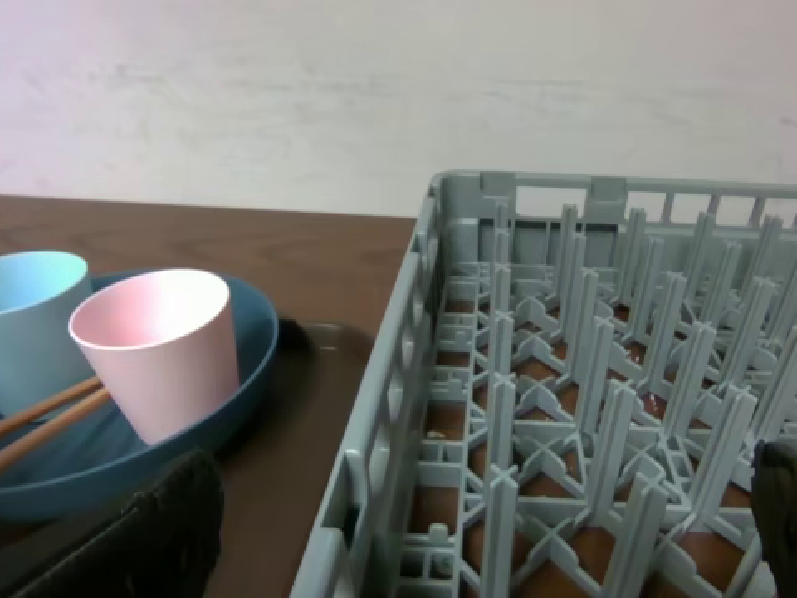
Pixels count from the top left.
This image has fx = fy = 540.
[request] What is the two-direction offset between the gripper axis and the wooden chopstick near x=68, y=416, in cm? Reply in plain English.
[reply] It's 21.2 centimeters left and 10.1 centimeters down.
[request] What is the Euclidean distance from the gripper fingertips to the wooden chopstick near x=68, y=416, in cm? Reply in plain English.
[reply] My estimate: 28.1 centimeters.
